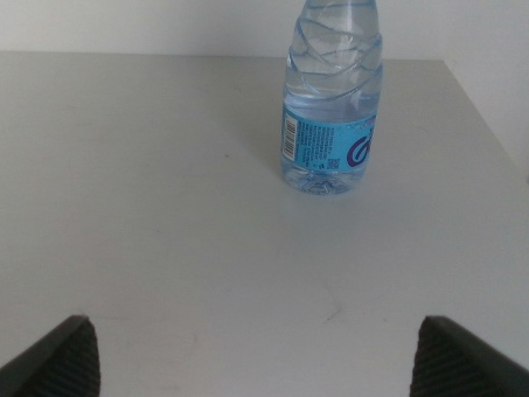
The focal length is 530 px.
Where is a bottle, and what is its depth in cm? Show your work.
Position in the image: (333, 70)
Opposite edges: (284, 92), (379, 100)
Apparent size = sqrt((379 - 284)**2 + (100 - 92)**2) = 95 px
Physical size ~ 6.4 cm
Depth = focal length * physical size / apparent size = 530 * 6.4 / 95 = 35.7 cm
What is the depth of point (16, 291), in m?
0.317
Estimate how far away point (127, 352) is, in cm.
28.3
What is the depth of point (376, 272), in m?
0.330
